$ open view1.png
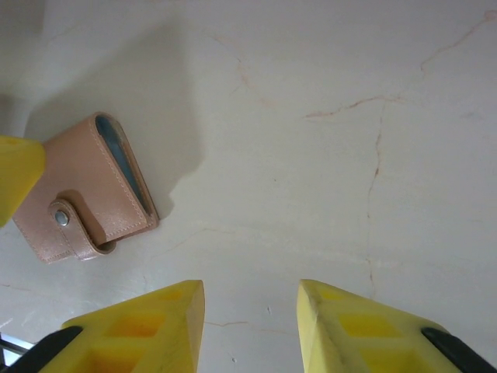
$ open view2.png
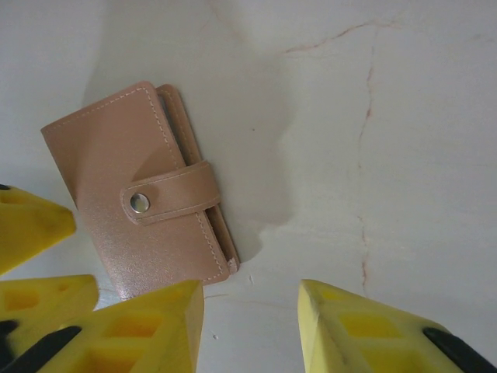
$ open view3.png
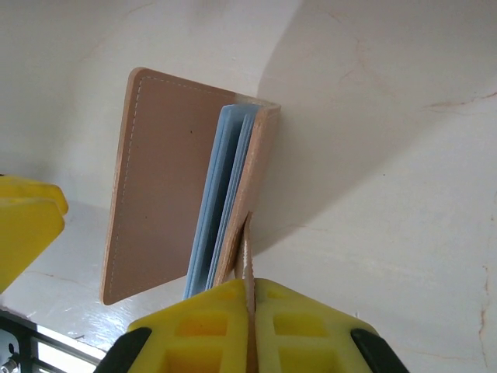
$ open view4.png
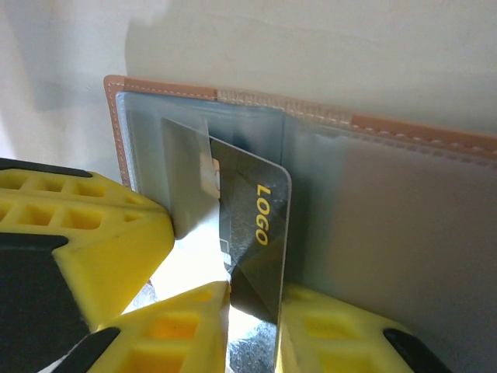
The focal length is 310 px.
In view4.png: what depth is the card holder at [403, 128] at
The card holder at [403, 128] sits 0.060 m from the camera.
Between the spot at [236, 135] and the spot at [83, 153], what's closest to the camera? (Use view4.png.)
In the depth comparison of the spot at [236, 135] and the spot at [83, 153], the closer one is the spot at [236, 135].
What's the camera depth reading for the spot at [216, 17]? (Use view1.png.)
The camera is separated from the spot at [216, 17] by 0.154 m.
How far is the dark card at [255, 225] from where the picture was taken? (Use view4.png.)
Along the camera's viewing axis, the dark card at [255, 225] is 0.082 m out.
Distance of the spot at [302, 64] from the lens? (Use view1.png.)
Looking through the camera, the spot at [302, 64] is about 0.147 m away.
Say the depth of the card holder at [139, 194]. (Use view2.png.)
By my estimate, the card holder at [139, 194] is 0.144 m from the camera.
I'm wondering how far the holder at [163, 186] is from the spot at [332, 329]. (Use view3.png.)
Between the spot at [332, 329] and the holder at [163, 186], the distance is 0.094 m.
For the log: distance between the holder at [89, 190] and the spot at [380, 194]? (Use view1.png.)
distance from the holder at [89, 190] to the spot at [380, 194] is roughly 0.162 m
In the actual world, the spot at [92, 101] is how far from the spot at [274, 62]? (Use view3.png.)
The actual distance between the spot at [92, 101] and the spot at [274, 62] is close to 0.120 m.
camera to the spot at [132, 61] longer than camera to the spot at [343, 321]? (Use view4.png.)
yes
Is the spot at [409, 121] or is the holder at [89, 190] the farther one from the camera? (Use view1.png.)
Of the pair the spot at [409, 121] and the holder at [89, 190], the one farther out is the holder at [89, 190].
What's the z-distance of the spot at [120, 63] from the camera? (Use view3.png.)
The camera sees the spot at [120, 63] at a depth of 0.182 m.
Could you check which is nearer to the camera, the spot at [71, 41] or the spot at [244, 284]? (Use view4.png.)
In the comparison between the spot at [71, 41] and the spot at [244, 284], the closer to the camera is the spot at [244, 284].
